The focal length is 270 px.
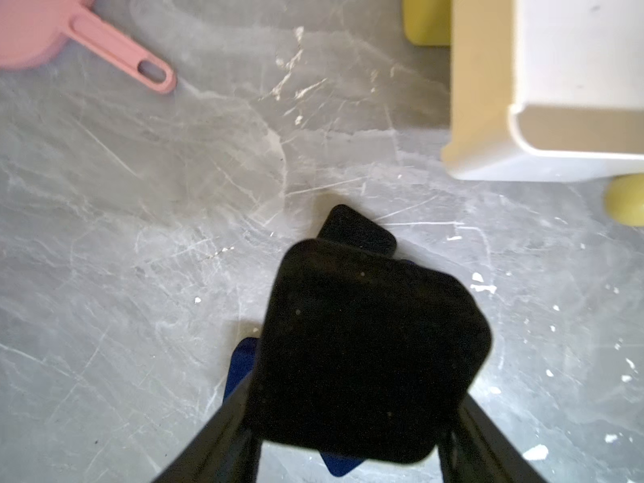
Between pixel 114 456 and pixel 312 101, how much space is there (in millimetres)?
301

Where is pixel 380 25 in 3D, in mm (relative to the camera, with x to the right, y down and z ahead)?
(51, -176, 226)

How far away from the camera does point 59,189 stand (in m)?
0.221

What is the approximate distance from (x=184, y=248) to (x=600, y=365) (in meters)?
0.382

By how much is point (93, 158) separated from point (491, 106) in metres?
0.272

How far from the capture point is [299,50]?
8.84 inches

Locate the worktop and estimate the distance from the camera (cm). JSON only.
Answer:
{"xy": [102, 250], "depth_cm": 22.2}

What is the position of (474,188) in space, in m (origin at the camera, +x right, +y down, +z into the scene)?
(0.137, -0.044, 0.229)

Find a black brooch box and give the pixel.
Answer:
(373, 355)

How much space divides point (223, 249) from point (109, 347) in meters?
0.108

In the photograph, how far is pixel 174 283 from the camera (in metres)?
0.223

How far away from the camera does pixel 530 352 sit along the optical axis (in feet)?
0.757

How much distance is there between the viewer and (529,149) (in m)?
0.099

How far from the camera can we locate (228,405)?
0.268 feet

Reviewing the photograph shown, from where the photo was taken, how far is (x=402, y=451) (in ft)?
0.262

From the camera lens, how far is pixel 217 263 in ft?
0.735
